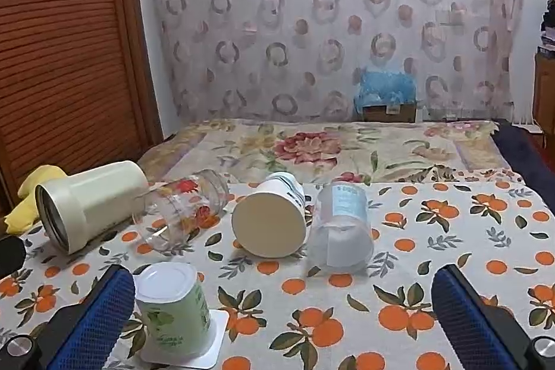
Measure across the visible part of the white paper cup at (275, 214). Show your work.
Physical size ~ 7.0 cm
Edges: (232, 216), (304, 214)
Size in the image = sqrt((304 - 232)**2 + (216 - 214)**2) = 72 px
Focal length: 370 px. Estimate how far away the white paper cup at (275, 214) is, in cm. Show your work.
Distance from the camera = focal length * physical size / size in the image = 370 * 7.0 / 72 = 36.0 cm
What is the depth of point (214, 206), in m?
0.418
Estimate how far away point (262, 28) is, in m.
2.170
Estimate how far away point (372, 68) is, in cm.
213.2
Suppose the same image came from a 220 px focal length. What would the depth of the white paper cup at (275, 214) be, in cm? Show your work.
Distance from the camera = focal length * physical size / size in the image = 220 * 7.0 / 72 = 21.4 cm
